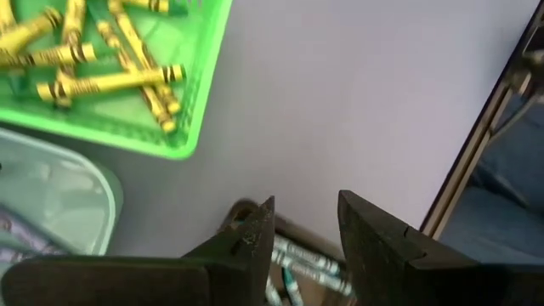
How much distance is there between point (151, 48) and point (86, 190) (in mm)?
101

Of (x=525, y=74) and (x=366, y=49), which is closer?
(x=366, y=49)

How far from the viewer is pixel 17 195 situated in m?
0.164

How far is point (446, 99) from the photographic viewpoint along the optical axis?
25.8 centimetres

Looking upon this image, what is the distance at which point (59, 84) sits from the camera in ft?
0.497

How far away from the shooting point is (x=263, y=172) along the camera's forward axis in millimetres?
209

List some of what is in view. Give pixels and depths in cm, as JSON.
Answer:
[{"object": "green tray", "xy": [200, 103], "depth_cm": 14.0}]

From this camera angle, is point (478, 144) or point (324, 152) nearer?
point (324, 152)

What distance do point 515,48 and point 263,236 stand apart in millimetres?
356

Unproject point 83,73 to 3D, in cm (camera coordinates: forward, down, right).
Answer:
(17.1, -5.2, -12.0)

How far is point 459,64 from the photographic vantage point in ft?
0.861

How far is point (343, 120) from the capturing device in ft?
0.747

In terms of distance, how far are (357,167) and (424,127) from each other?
0.259ft

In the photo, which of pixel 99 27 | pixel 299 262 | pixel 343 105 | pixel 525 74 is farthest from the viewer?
pixel 525 74

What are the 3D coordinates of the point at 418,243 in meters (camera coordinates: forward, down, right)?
(0.064, 0.021, 0.034)

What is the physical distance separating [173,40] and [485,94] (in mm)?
294

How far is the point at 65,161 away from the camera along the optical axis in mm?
169

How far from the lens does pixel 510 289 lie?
36mm
